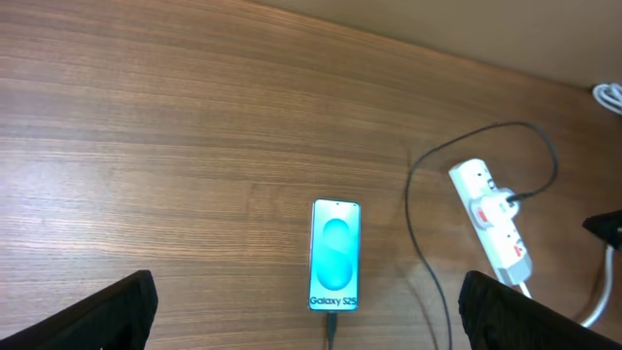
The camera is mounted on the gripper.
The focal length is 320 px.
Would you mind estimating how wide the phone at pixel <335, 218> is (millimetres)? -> I'd estimate 68 mm.
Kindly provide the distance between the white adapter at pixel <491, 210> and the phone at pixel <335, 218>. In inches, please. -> That's roughly 9.2 in.
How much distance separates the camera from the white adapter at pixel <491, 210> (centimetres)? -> The camera is 46.5 cm from the white adapter at pixel <491, 210>.
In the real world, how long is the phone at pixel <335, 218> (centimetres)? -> It's 14.5 cm long.
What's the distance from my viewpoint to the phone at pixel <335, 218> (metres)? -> Approximately 0.439 m.
